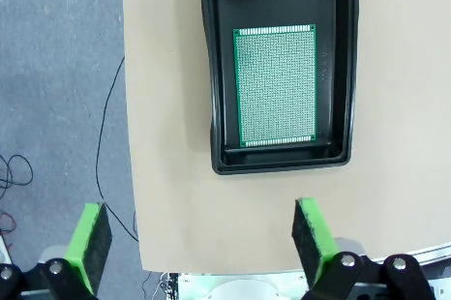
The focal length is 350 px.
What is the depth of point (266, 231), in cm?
38.5
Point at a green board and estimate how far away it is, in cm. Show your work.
Pixel: (276, 84)
Endpoints: (274, 27), (281, 143)
Span in the image = √((281 - 274)² + (143 - 27)²) = 116 px
True span ≈ 11.8 cm
Distance from the camera = focal length · true span / span in the image = 350 · 11.8 / 116 = 35.6 cm
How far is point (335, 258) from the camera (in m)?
0.10
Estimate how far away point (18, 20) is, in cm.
117.8
